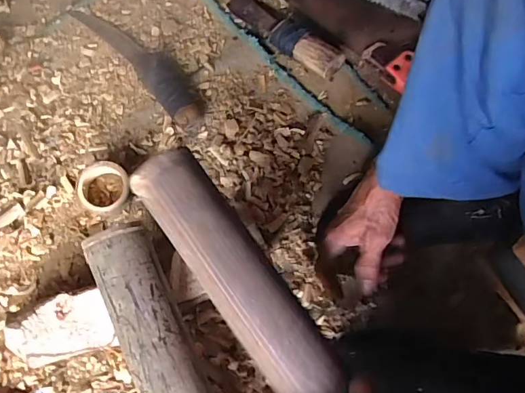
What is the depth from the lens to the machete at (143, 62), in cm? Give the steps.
Edges: (79, 10), (190, 124)
Real size parallel to the image plane: about 24.8 cm
Size in the image = sqrt((190 - 79)^2 + (124 - 10)^2) = 159 px
Focal length: about 450 px
Depth = focal length * real size / size in the image = 450 * 24.8 / 159 = 70.2 cm
